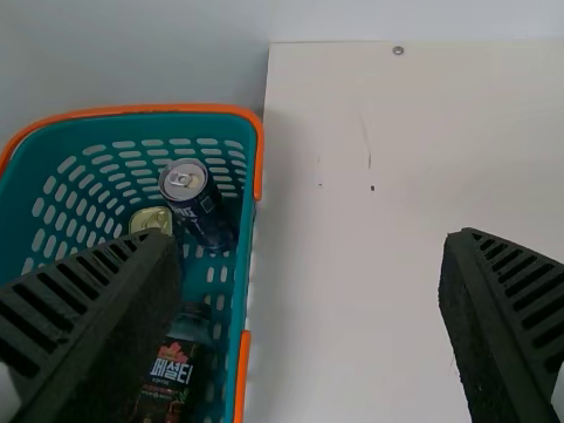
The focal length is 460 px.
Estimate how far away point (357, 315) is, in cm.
44.2
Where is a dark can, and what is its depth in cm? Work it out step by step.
Position in the image: (191, 192)
Opposite edges: (178, 218), (220, 195)
Size in pixels = √((220 − 178)² + (218 − 195)²) = 48 px
Physical size ≈ 5.3 cm
Distance from the camera = focal length × physical size / size in pixels = 460 × 5.3 / 48 = 50.8 cm
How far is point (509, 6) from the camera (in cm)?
55.9
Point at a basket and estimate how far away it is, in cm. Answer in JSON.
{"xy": [70, 178], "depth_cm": 53.5}
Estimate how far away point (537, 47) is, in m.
0.59
